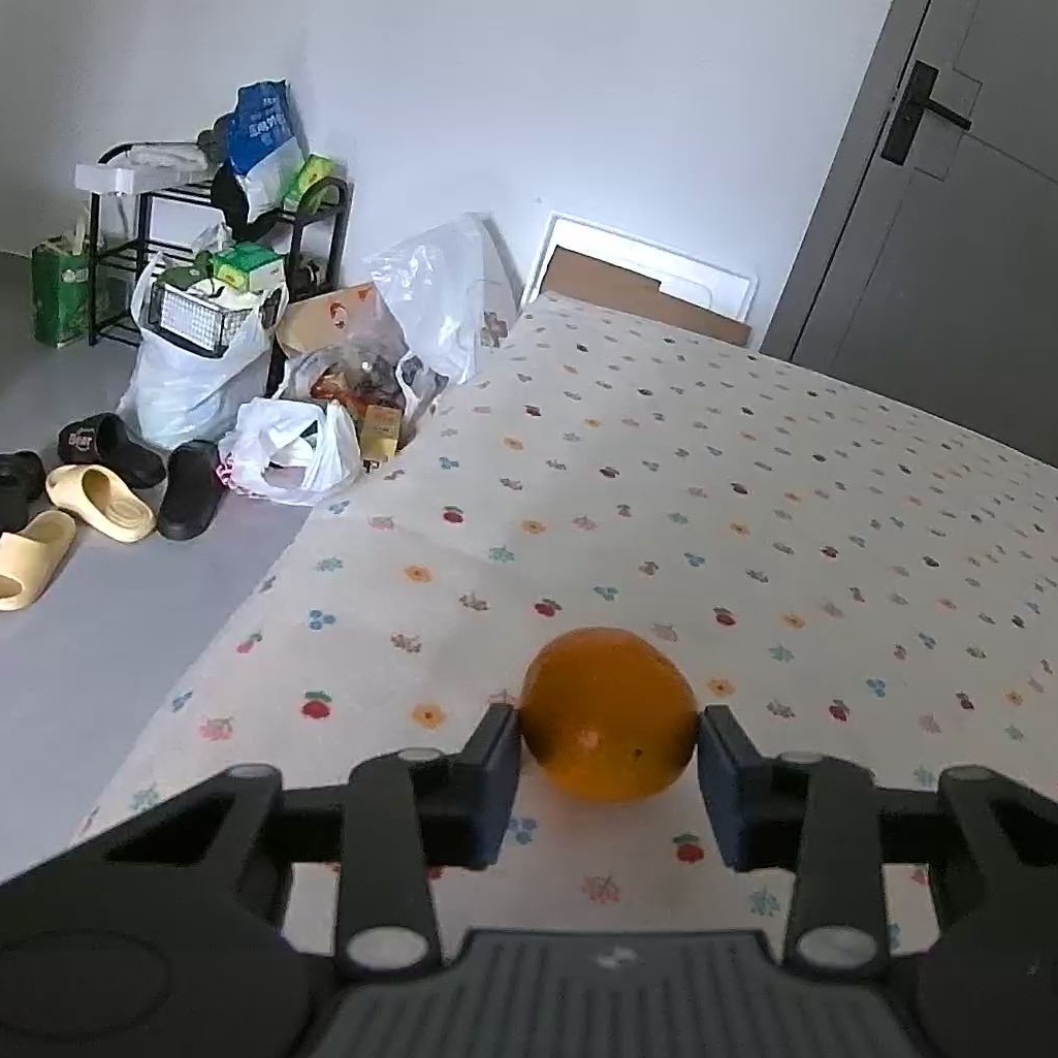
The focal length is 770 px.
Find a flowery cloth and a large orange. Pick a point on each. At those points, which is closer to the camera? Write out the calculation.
Flowery cloth: pixel (893, 595), depth ≈ 28.1 cm
Large orange: pixel (607, 711), depth ≈ 13.8 cm
Depths: 13.8 < 28.1
Closer to the camera: large orange
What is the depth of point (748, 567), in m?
0.266
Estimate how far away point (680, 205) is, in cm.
152.0
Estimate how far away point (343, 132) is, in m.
1.489
